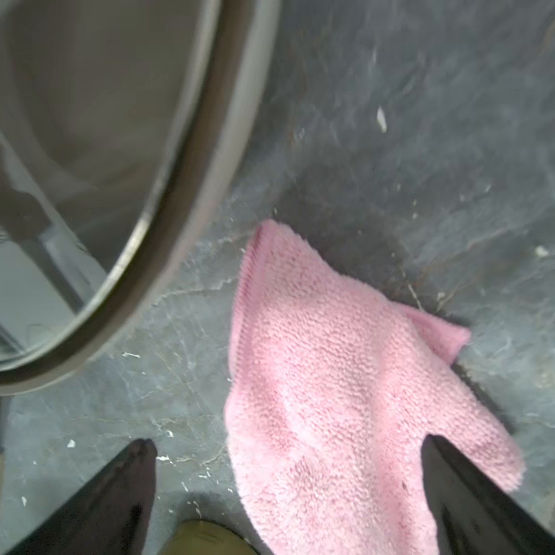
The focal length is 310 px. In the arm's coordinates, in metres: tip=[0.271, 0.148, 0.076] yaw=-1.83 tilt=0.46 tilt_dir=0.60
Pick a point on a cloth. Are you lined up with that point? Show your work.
Cloth: at (334, 360)
Spot straight below the gripper: (323, 390)
Offset right in the picture: about 0.003 m
Offset up in the picture: about 0.012 m
Picture right, in the arm's axes = (cos(yaw), sin(yaw)) = (cos(-1.83), sin(-1.83)) = (-0.256, -0.967)
Picture up, in the arm's axes = (-sin(yaw), cos(yaw)) = (0.967, -0.256)
Move = offset right * picture right + offset up * picture up = 0.003 * (-0.256, -0.967) + 0.012 * (0.967, -0.256) = (0.011, -0.006) m
Target = tip + move = (0.271, 0.148) + (0.011, -0.006) = (0.282, 0.142) m
Distance to move = sqrt(0.011^2 + (-0.006)^2) = 0.013 m
Lined up (within 0.02 m)? 0.013 < 0.02, so yes
